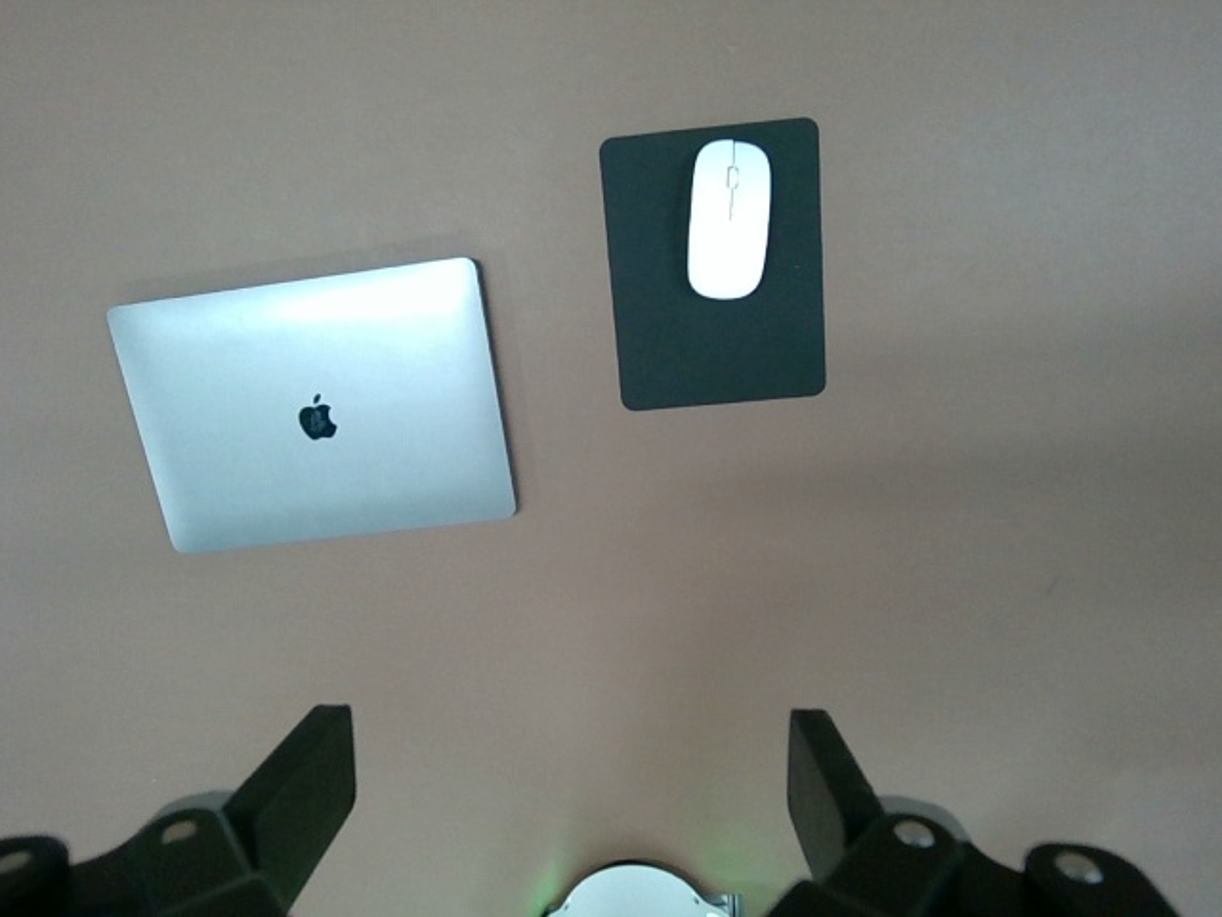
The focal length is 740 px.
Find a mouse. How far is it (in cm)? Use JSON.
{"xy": [732, 176], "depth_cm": 53.1}
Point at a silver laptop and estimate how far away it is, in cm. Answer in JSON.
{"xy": [329, 405], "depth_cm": 60.2}
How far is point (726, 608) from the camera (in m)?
0.644
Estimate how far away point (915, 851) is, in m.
0.100
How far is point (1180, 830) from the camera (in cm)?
68.4
